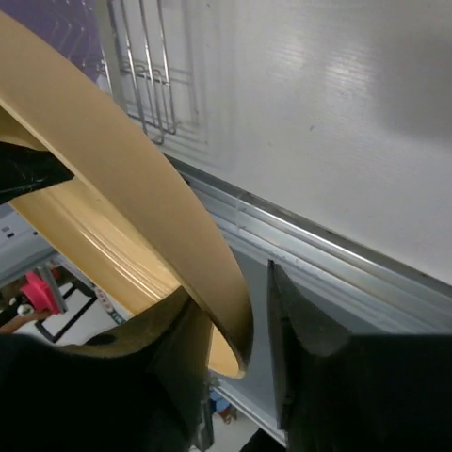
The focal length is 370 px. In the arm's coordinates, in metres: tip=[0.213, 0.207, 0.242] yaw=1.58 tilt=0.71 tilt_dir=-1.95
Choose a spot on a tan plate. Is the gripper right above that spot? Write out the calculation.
Tan plate: at (17, 79)
Where the gripper would land: (430, 114)
Error right in the picture ≈ -0.022 m
Error up in the picture ≈ 0.081 m
Picture right, in the arm's axes = (cos(yaw), sin(yaw)) = (cos(1.58), sin(1.58)) = (-0.009, 1.000)
Picture up, in the arm's axes = (-sin(yaw), cos(yaw)) = (-1.000, -0.009)
Move = error right * picture right + error up * picture up = -0.022 * (-0.009, 1.000) + 0.081 * (-1.000, -0.009) = (-0.081, -0.023) m
Target = tip + move = (0.213, 0.207) + (-0.081, -0.023) = (0.132, 0.184) m
Distance to move = sqrt((-0.081)^2 + (-0.023)^2) = 0.084 m
Lined up (within 0.02 m)? 0.084 >= 0.02, so no
